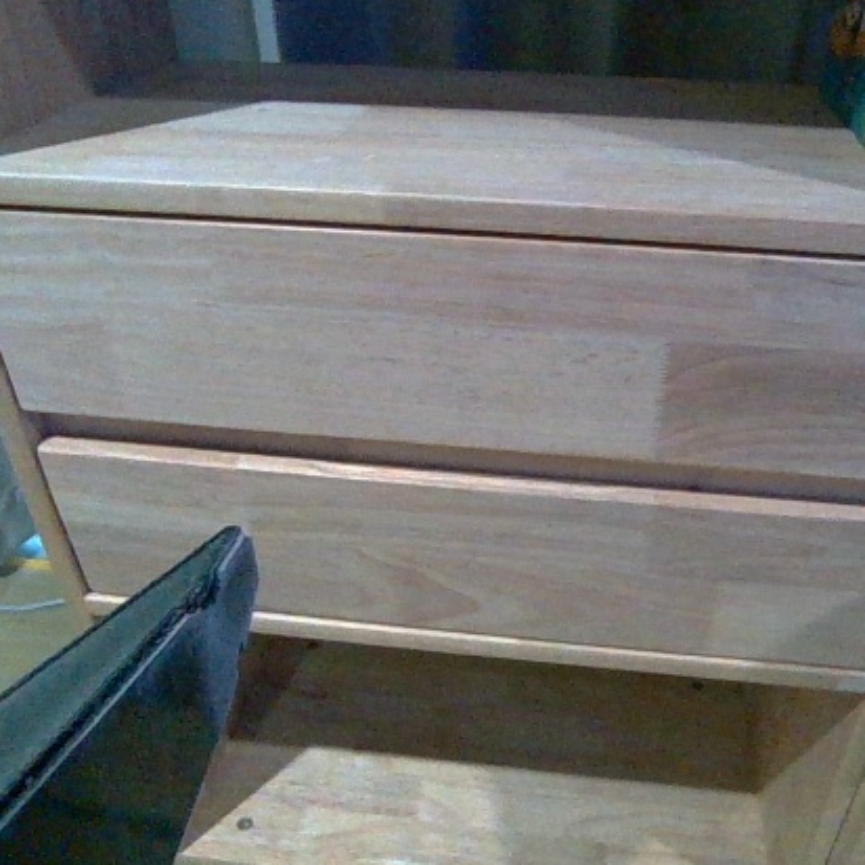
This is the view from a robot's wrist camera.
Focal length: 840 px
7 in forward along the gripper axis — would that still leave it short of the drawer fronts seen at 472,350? yes
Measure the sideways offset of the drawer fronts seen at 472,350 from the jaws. 0.029 m left
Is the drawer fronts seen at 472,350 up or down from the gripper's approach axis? down
